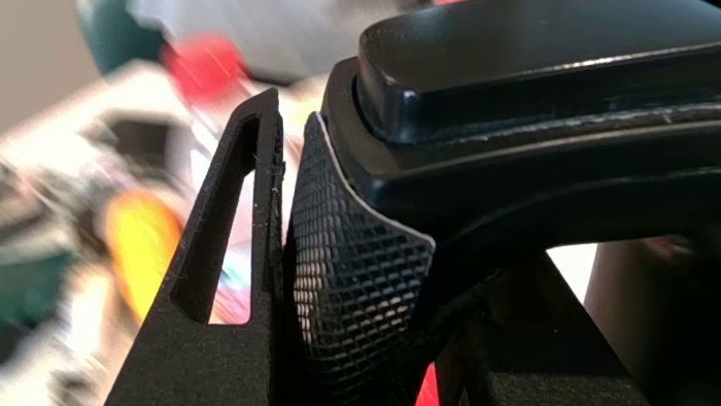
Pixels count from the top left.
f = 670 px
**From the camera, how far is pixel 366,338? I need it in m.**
around 0.084 meters

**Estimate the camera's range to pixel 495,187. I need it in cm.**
around 7.2 centimeters

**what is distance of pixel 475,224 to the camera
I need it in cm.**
around 7.4 centimeters

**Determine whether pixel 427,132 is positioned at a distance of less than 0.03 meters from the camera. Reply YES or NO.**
NO

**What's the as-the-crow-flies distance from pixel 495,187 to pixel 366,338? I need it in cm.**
around 2.6 centimeters

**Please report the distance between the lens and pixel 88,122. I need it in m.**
around 0.735 meters

